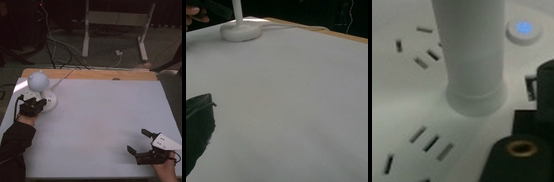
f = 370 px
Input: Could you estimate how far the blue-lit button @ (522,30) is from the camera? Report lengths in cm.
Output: 17.1
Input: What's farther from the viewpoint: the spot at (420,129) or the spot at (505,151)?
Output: spot at (420,129)
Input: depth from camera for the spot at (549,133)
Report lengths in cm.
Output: 7.6
